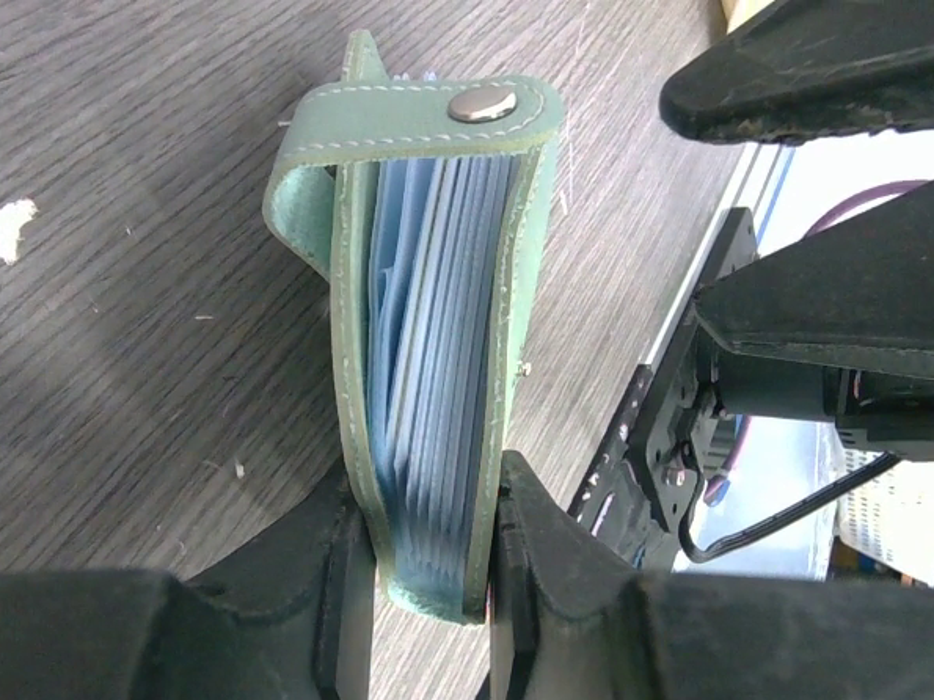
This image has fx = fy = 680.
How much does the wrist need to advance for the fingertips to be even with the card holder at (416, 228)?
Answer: Roughly 0.3in
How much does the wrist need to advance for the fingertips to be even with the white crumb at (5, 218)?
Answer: Roughly 0.2in
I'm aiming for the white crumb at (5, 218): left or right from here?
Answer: Left
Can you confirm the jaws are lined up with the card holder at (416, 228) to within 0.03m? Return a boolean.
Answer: False
